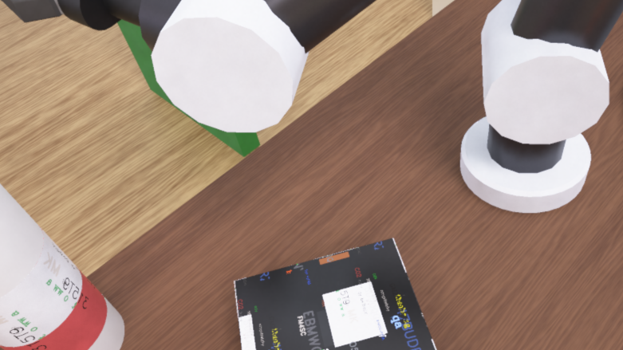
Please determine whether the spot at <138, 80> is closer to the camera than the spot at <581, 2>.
no

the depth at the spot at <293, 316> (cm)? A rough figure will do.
45 centimetres

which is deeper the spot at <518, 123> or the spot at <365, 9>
the spot at <365, 9>

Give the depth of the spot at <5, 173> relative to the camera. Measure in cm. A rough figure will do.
176 centimetres

